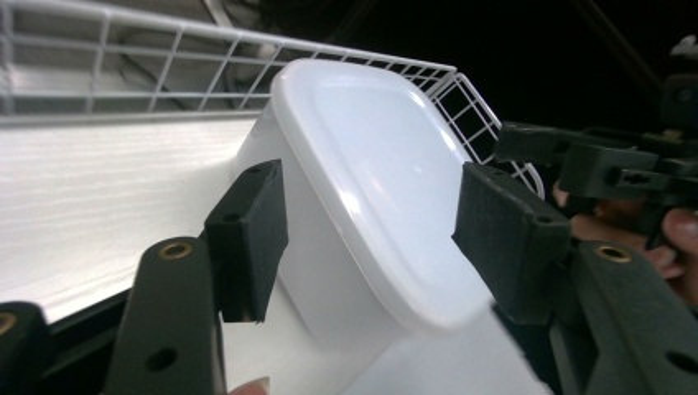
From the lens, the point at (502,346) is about 22 inches away.
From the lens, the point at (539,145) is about 9 inches away.
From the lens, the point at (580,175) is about 8 inches away.
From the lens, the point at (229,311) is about 3 inches away.
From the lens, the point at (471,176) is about 4 inches away.
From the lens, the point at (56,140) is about 12 inches away.
